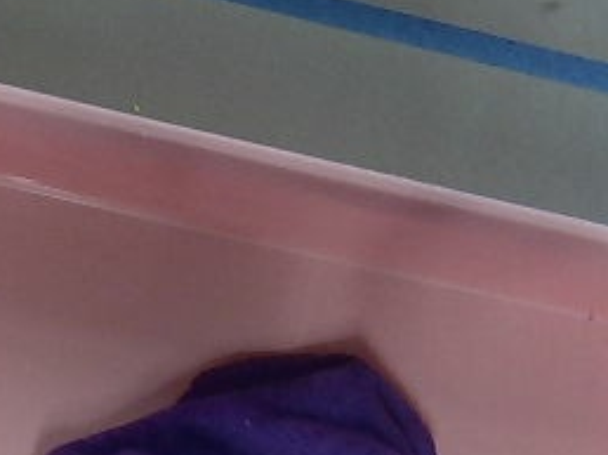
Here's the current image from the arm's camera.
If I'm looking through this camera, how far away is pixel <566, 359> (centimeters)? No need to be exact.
38 centimeters
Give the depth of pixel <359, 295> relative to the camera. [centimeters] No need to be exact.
37 centimeters
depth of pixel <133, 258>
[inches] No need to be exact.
14 inches
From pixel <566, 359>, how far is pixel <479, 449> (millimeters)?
43 millimeters
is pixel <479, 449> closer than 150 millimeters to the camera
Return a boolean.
False
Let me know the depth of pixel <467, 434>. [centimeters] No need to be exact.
37 centimeters
